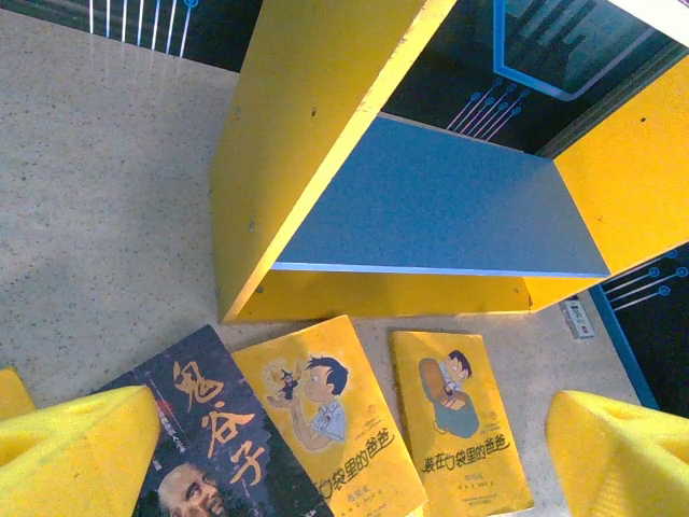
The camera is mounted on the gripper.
please estimate depth for the dark book located at (205, 442)
In m, please. No need to be exact. Use a full sentence.
Answer:
The picture puts the dark book located at (205, 442) at a depth of 0.36m.
Which is the closer of the two, the point at (638, 320) or the point at (81, 69)? Use a full sentence.
Answer:
For the point at (638, 320) versus the point at (81, 69), closer to the camera is the point at (81, 69).
In terms of distance from the camera, by what margin does the point at (638, 371) exceed the point at (571, 169)? In m, please. No need to be exact. Use a full sentence.
Answer:
From the viewpoint, the point at (638, 371) is farther than the point at (571, 169) by approximately 0.12m.
What is the Euclidean distance between the point at (638, 320) and the dark book located at (205, 442)? In m, please. No need to be exact. Use a full sentence.
Answer:
A straight line from the point at (638, 320) to the dark book located at (205, 442) would be 0.79m long.
quick q: the point at (459, 424) under 0.2m from the cam?
Answer:
No.
Quick one: depth of the point at (305, 400)? In m, please. No need to be exact. Use a full sentence.
Answer:
In this image, the depth of the point at (305, 400) is roughly 0.42m.
